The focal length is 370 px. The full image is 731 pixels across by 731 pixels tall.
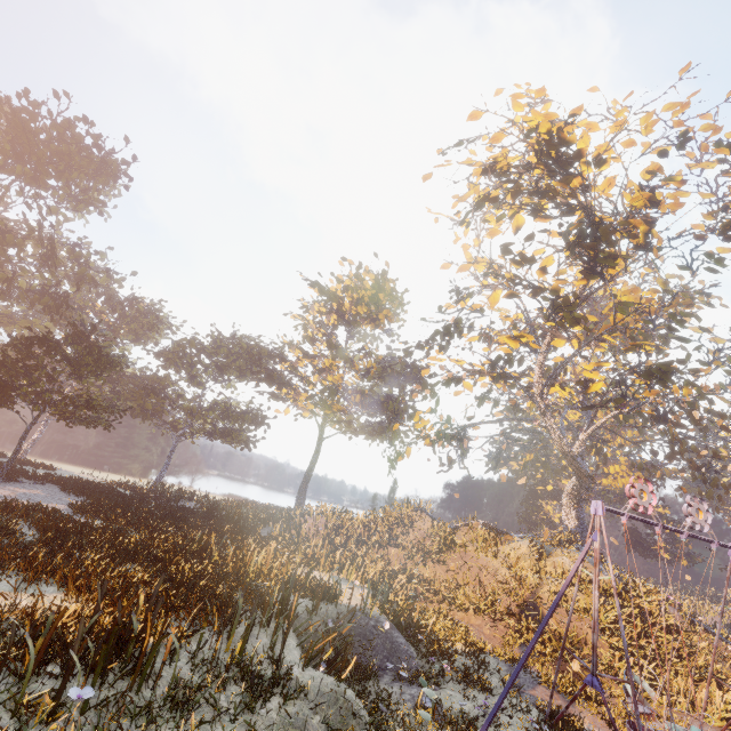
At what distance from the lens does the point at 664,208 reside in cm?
1772

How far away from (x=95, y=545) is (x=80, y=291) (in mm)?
27793

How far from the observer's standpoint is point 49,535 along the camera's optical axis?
35.7ft

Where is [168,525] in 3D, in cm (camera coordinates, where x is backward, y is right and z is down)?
(-1741, -938, 764)

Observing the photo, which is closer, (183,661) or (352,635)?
(183,661)

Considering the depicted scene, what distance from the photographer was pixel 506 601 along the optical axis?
19.0 m

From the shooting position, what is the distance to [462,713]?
31.2 feet

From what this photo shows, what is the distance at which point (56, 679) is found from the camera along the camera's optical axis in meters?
5.32

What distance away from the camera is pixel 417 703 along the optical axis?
9164mm

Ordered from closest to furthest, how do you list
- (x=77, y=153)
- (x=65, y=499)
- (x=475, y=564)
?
(x=65, y=499) < (x=475, y=564) < (x=77, y=153)

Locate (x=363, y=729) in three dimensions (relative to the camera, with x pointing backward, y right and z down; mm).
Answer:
(-6723, -32, 6691)

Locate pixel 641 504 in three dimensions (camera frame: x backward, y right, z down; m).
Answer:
(-11.57, 8.73, 4.39)

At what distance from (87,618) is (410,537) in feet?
66.8

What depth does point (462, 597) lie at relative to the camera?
2008cm

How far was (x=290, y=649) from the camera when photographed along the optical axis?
8.33m

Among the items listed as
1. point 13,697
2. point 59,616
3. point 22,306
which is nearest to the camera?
point 13,697

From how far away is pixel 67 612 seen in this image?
6.74 meters

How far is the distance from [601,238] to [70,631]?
23.1m

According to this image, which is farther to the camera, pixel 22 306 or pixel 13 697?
pixel 22 306

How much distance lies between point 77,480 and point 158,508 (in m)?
6.94

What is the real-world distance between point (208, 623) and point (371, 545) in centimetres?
1566

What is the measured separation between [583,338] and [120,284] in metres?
40.5

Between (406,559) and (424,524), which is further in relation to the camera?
(424,524)
